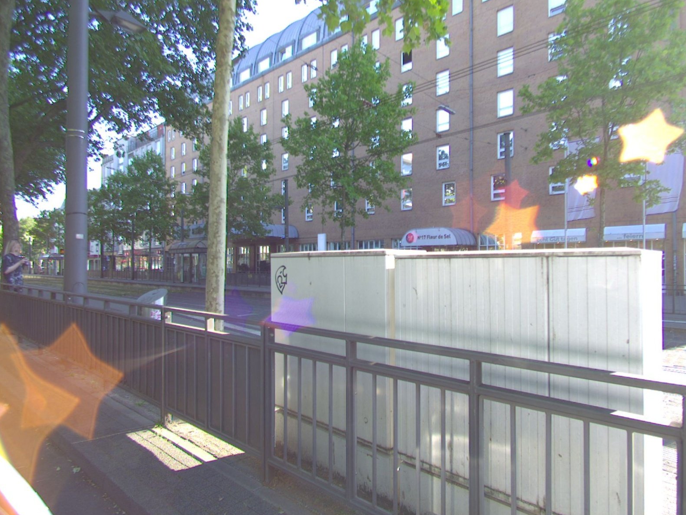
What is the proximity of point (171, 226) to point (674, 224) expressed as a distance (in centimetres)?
3731

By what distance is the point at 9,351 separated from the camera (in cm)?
691

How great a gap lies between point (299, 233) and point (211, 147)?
39943 millimetres

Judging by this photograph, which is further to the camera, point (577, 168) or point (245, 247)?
point (245, 247)

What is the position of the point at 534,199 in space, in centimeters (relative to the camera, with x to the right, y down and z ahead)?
(1231, -360, 2781)

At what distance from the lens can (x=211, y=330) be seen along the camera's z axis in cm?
965

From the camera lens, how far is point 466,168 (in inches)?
1230

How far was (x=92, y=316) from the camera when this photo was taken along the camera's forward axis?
4.98m

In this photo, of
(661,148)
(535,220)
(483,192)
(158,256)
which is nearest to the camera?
(661,148)

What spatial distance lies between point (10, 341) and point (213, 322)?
404cm

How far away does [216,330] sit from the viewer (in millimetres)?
9628

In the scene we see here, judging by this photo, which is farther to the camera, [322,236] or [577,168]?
[322,236]

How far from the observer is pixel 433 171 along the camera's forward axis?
33217 millimetres

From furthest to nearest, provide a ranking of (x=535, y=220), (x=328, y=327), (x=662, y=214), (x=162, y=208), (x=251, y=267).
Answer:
1. (x=251, y=267)
2. (x=162, y=208)
3. (x=535, y=220)
4. (x=662, y=214)
5. (x=328, y=327)

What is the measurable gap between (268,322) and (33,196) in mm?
39747

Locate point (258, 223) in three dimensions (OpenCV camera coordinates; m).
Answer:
(-5.66, -2.19, 29.18)

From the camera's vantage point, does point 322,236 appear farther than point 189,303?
Yes

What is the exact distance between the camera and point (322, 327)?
11.3m

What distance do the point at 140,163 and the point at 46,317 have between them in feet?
122

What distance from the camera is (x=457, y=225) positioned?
3158cm

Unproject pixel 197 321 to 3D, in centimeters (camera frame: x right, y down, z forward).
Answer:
(-364, 155, 1089)

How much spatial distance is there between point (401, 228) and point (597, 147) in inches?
882

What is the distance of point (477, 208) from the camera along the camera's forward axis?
3060cm
